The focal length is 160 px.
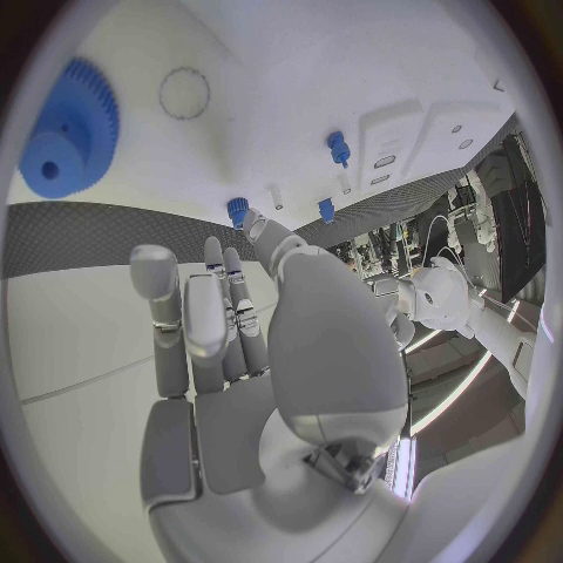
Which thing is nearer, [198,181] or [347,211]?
[198,181]

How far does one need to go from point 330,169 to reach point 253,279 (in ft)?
3.35

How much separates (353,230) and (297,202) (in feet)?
1.12

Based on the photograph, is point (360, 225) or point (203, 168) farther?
point (360, 225)

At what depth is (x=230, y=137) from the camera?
79mm

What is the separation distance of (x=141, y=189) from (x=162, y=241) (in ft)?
0.34

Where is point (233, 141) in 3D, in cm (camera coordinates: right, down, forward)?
(-2.6, -7.0, 8.2)

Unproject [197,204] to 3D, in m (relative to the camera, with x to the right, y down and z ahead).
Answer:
(-0.074, -0.058, 0.132)

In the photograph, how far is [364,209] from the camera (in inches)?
11.16

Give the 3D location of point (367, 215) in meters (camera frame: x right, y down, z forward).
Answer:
(0.217, -0.127, 0.329)

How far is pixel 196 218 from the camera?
15.6 cm

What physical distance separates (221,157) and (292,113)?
52 mm

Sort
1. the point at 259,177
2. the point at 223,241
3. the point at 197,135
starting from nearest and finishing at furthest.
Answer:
the point at 197,135 → the point at 259,177 → the point at 223,241

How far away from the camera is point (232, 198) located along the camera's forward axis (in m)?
0.14

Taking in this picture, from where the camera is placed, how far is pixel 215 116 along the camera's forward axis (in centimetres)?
6.2

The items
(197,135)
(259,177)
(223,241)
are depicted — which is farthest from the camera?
(223,241)

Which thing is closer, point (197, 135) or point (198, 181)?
point (197, 135)

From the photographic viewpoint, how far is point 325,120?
80mm

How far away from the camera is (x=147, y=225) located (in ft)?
0.43

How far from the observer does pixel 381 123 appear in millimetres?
77

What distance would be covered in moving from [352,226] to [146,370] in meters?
1.23

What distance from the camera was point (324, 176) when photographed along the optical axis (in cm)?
14.5

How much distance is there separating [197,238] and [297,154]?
0.551 ft
